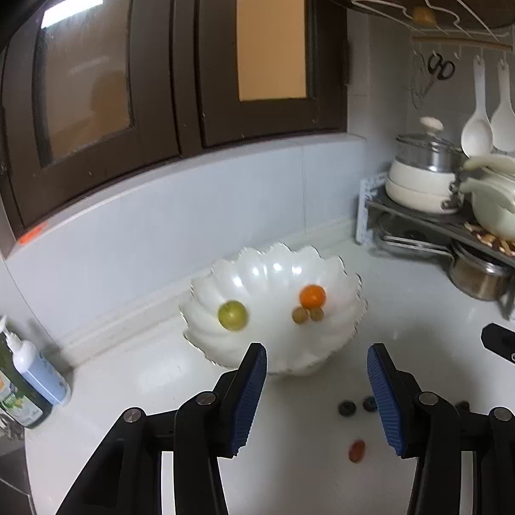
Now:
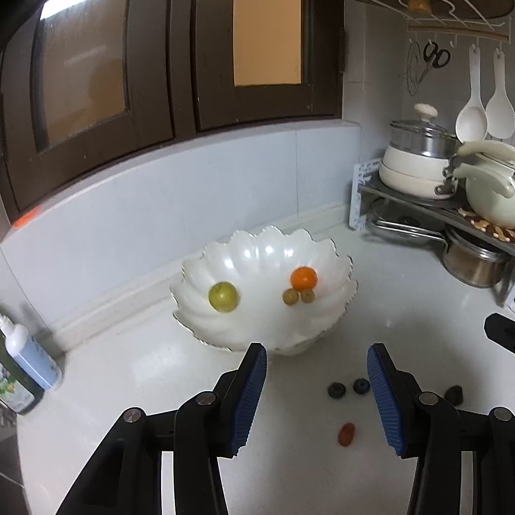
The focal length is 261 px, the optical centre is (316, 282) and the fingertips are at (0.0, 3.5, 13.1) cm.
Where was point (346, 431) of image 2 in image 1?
[357, 448]
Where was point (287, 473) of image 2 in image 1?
[298, 486]
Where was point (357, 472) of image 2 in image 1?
[366, 486]
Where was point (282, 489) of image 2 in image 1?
[292, 501]
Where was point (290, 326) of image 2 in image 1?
[299, 345]
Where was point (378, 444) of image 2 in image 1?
[387, 459]
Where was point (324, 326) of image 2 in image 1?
[334, 346]
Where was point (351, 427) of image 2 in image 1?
[361, 443]
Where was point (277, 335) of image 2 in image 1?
[288, 355]
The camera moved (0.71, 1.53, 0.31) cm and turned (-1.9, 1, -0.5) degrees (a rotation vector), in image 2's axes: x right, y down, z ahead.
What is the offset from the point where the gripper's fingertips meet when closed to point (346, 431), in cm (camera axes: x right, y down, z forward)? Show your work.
In image 1: (357, 448)
Lens distortion: too large to triangulate
Depth ≈ 26.1 cm
Right of the camera ≈ 3.4 cm
Down from the camera ≈ 17.0 cm
From the fingertips = (right, down, depth) − fingertips = (3.4, 17.0, 26.1) − (0.0, 3.5, 13.1) = (3.4, 13.5, 13.0) cm
If I closed now, would that point be between the fingertips? no
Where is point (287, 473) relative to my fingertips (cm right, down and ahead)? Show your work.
In image 1: (298, 486)
Lens distortion: too large to triangulate
Depth ≈ 23.1 cm
Right of the camera ≈ -3.2 cm
Down from the camera ≈ 21.1 cm
From the fingertips = (right, down, depth) − fingertips = (-3.2, 21.1, 23.1) − (0.0, 3.5, 13.1) = (-3.2, 17.6, 10.0) cm
If I closed now, would that point be between the fingertips? no
